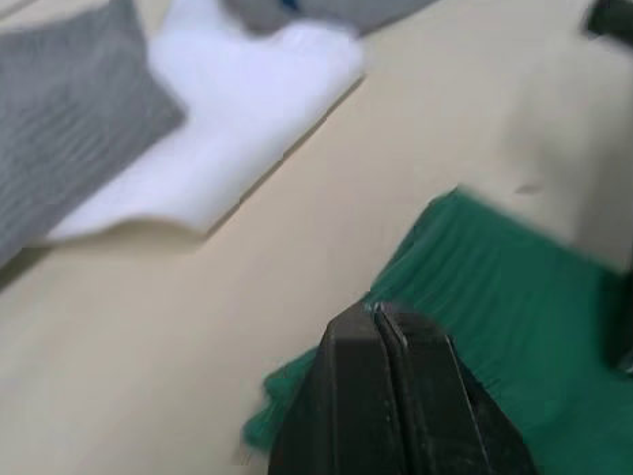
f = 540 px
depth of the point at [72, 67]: 6.9 inches
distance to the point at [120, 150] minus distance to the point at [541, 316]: 1.3 inches
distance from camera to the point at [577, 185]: 6.8 inches
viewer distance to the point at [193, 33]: 7.6 inches
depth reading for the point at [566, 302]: 4.9 inches
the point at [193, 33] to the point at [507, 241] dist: 5.1 inches
